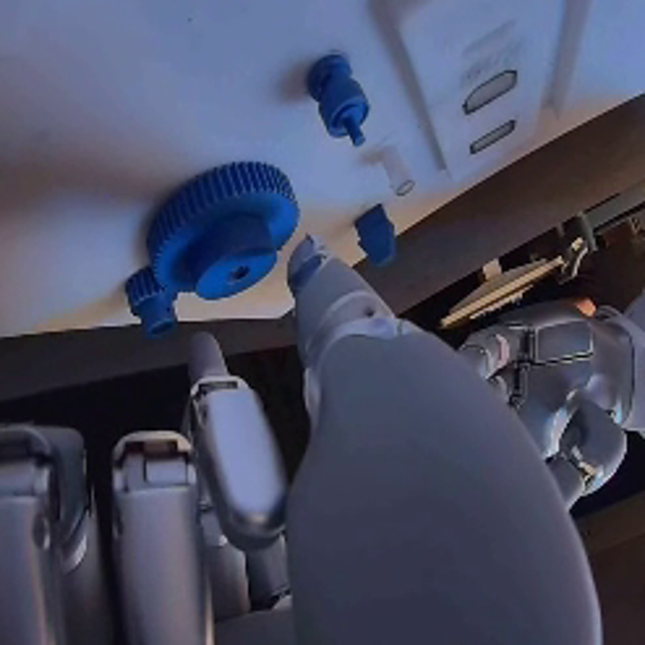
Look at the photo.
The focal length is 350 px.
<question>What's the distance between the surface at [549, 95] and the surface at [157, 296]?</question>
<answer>Approximately 196 millimeters</answer>
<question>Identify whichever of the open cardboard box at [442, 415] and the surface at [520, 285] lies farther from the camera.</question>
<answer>Open cardboard box not found</answer>
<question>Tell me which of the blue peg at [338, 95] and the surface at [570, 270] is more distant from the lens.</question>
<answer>The surface at [570, 270]</answer>
